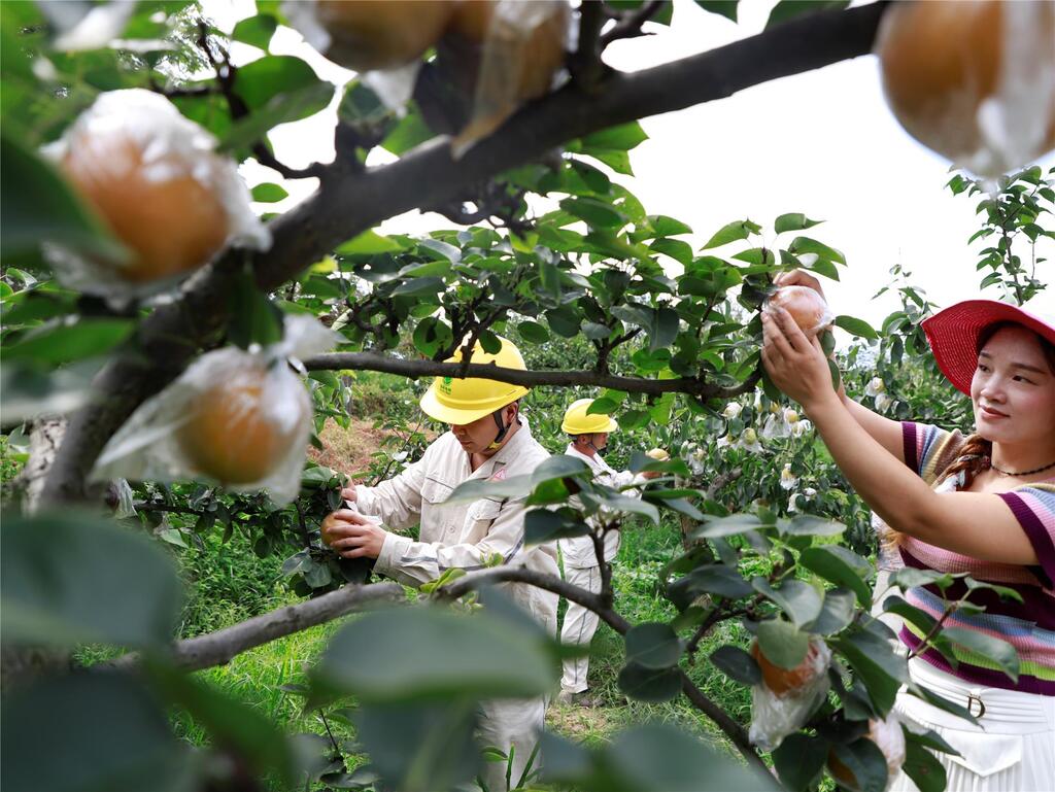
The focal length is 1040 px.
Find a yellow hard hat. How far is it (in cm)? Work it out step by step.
Location: (474, 389)
Endpoints: (429, 415), (523, 358)
Size in the image = √((523 - 429)² + (415 - 358)²) = 110 px
Physical size ≈ 25.4 cm
Distance = focal length × physical size / size in the image = 1040 × 25.4 / 110 = 240.1 cm
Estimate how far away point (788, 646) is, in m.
1.024
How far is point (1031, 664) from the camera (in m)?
1.611
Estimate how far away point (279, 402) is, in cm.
87.0
